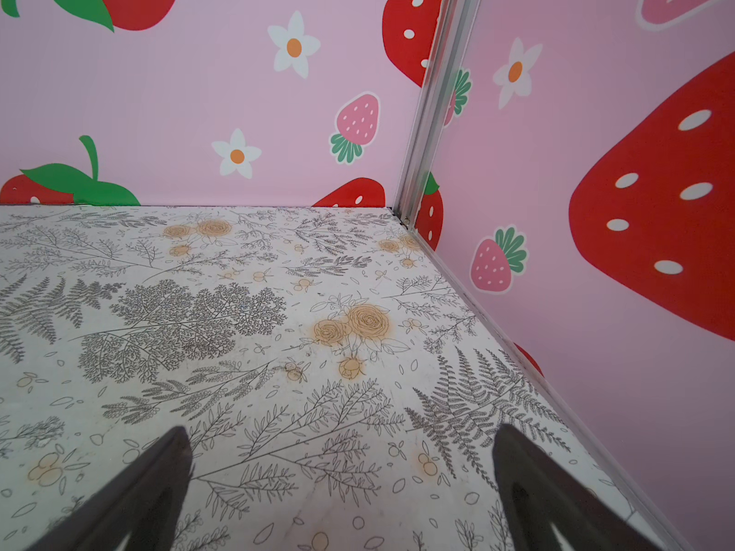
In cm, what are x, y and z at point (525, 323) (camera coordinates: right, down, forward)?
(17.1, 4.9, 35.5)

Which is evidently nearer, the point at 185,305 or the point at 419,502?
the point at 419,502

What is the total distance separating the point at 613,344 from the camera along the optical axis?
276mm

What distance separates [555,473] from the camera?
7.7cm

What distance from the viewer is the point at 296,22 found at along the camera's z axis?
0.36 meters

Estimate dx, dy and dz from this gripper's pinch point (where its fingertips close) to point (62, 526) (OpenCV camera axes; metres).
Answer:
(-0.050, -0.002, -0.039)

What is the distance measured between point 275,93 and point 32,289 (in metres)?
0.32

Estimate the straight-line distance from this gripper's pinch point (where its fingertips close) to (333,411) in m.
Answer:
0.13

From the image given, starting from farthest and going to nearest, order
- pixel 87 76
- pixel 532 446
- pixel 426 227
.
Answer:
pixel 426 227 > pixel 87 76 > pixel 532 446

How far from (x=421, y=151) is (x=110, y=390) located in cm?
46.1

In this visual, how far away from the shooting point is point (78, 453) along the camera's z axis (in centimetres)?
16.3

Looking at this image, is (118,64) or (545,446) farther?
(118,64)

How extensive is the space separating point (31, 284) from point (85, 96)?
216 millimetres

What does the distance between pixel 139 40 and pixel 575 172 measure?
0.47 metres

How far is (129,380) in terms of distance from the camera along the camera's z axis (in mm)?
201

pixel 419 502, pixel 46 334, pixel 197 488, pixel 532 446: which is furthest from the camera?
pixel 46 334

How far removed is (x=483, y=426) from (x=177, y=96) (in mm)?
456

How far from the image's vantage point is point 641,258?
10.02 inches

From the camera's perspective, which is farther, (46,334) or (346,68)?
(346,68)

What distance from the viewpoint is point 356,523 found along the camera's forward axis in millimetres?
172

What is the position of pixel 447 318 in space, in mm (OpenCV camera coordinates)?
(79, 41, 321)

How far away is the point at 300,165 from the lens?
0.46 meters

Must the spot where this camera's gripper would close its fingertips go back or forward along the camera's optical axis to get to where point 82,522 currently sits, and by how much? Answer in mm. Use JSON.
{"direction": "back", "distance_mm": 38}

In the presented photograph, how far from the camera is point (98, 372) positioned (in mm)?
200

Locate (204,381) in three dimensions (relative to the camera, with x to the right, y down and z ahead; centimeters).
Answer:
(-11.7, 7.1, 21.3)

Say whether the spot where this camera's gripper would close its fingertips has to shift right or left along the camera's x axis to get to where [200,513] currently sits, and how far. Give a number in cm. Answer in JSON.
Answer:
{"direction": "left", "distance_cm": 7.9}

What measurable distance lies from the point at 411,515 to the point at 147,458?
0.16 metres
